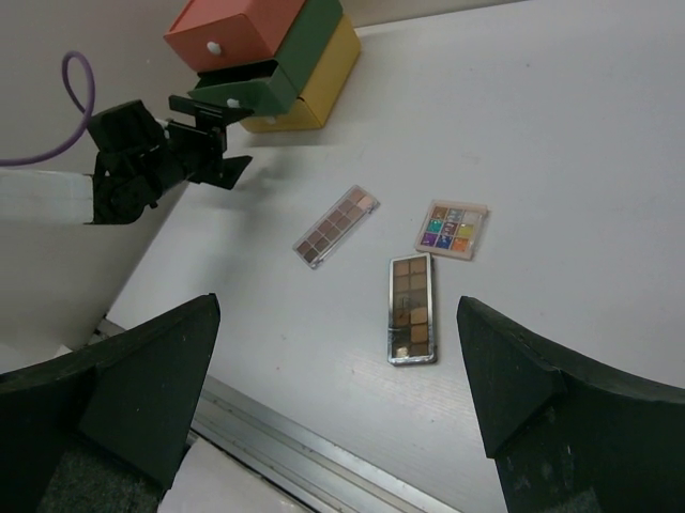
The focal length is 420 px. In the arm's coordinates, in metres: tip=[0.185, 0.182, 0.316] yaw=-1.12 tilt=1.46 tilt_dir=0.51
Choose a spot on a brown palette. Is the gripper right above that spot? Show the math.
Brown palette: at (410, 323)
Spot straight below the gripper: (502, 437)
Error right in the picture ≈ -0.076 m
Error up in the picture ≈ 0.122 m
Picture right, in the arm's axes = (cos(yaw), sin(yaw)) = (cos(-1.12), sin(-1.12)) = (0.436, -0.900)
Picture up, in the arm's axes = (-sin(yaw), cos(yaw)) = (0.900, 0.436)
Move = error right × picture right + error up × picture up = -0.076 × (0.436, -0.900) + 0.122 × (0.900, 0.436) = (0.077, 0.122) m
New position = tip + move = (0.185, 0.182) + (0.077, 0.122) = (0.262, 0.304) m
Length of the move = √(0.077² + 0.122²) = 0.144 m
Lined up (within 0.02 m)? 0.144 ≥ 0.02, so no
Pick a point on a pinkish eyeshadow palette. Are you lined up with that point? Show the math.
Pinkish eyeshadow palette: at (453, 224)
Spot straight below the gripper: (502, 437)
Error right in the picture ≈ -0.013 m
Error up in the picture ≈ 0.236 m
Picture right, in the arm's axes = (cos(yaw), sin(yaw)) = (cos(-1.12), sin(-1.12)) = (0.436, -0.900)
Picture up, in the arm's axes = (-sin(yaw), cos(yaw)) = (0.900, 0.436)
Move = error right × picture right + error up × picture up = -0.013 × (0.436, -0.900) + 0.236 × (0.900, 0.436) = (0.207, 0.115) m
New position = tip + move = (0.185, 0.182) + (0.207, 0.115) = (0.392, 0.297) m
Length of the move = √(0.207² + 0.115²) = 0.237 m
Lined up (within 0.02 m)? 0.237 ≥ 0.02, so no
